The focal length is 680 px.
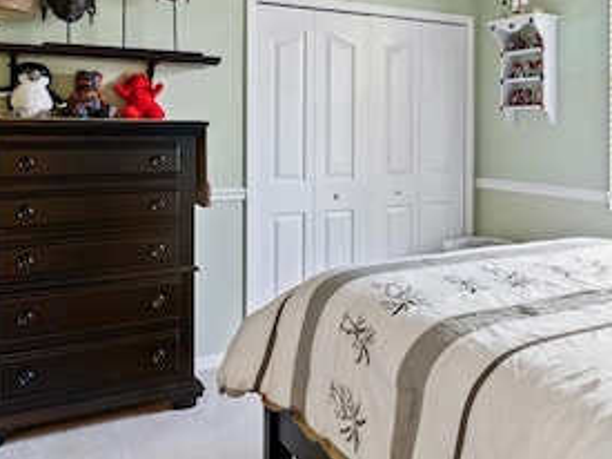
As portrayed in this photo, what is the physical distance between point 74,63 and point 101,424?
162 cm

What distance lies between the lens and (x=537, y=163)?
3.86m

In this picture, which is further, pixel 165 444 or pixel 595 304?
pixel 165 444

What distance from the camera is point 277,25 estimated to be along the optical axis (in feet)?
12.1

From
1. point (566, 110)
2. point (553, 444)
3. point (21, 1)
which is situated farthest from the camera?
point (566, 110)

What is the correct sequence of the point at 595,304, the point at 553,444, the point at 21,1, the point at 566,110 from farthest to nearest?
1. the point at 566,110
2. the point at 21,1
3. the point at 595,304
4. the point at 553,444

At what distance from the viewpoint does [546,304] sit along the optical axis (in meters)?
1.79

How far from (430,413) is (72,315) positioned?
1.94 meters

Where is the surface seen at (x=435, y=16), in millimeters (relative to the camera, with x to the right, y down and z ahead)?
(821, -1345, 4102)

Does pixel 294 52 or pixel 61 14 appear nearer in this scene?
pixel 61 14

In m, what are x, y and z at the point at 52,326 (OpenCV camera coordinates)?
(-1.01, 0.38, 3.02)

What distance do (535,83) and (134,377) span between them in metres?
2.58

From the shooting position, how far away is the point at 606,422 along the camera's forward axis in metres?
1.16

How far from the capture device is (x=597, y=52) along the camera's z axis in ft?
11.1

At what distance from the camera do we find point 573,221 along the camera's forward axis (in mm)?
3636

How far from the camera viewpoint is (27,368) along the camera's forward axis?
3.00 metres

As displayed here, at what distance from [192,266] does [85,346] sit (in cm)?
53

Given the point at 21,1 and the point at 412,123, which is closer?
the point at 21,1

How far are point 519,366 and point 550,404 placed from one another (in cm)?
13

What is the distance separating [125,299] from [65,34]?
125 centimetres

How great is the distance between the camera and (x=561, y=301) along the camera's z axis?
1808 millimetres

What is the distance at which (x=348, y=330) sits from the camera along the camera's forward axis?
1.91 m

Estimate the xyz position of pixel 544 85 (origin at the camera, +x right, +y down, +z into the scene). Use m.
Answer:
(1.36, -0.81, 3.64)
